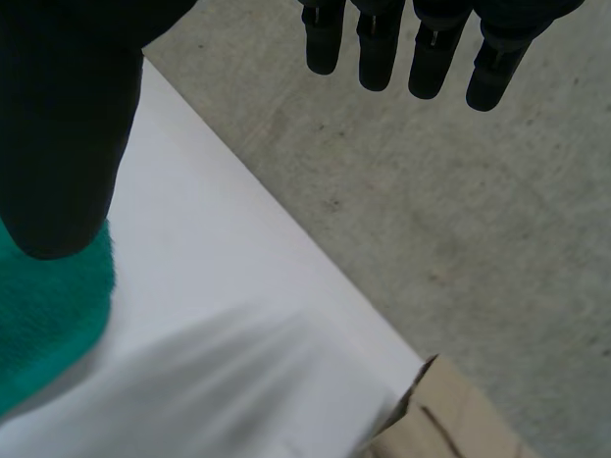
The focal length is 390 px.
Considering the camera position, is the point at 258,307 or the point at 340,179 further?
the point at 340,179

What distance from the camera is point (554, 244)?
1.819 feet

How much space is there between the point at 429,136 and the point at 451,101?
0.062m

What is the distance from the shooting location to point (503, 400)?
0.591 metres

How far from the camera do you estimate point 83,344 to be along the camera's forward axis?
0.749 feet

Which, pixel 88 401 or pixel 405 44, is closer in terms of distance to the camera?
pixel 88 401

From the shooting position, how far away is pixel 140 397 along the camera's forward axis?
23.4 centimetres

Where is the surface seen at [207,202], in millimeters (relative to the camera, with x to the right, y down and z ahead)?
(-126, -34, 495)

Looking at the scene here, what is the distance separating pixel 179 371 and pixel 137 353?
0.105 feet

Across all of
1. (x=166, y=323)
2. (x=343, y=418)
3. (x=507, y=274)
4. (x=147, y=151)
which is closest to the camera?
(x=166, y=323)

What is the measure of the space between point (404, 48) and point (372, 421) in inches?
21.38

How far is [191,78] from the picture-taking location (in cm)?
77.4

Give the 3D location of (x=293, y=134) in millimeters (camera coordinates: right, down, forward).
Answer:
(-21, -170, 698)

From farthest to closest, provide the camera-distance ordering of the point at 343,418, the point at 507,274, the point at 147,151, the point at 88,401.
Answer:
the point at 507,274 > the point at 147,151 > the point at 343,418 > the point at 88,401

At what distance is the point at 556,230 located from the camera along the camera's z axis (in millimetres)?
552

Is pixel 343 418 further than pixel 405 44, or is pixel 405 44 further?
pixel 405 44

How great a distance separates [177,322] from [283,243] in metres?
0.288

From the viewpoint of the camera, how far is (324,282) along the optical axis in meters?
0.580

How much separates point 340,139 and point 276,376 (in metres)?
0.441

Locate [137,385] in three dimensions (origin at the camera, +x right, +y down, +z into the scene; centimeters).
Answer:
(-10.4, 9.8, 23.9)

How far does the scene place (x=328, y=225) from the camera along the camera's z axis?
682mm

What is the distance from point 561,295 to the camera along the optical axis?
1.820 feet

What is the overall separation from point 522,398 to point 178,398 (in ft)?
1.790
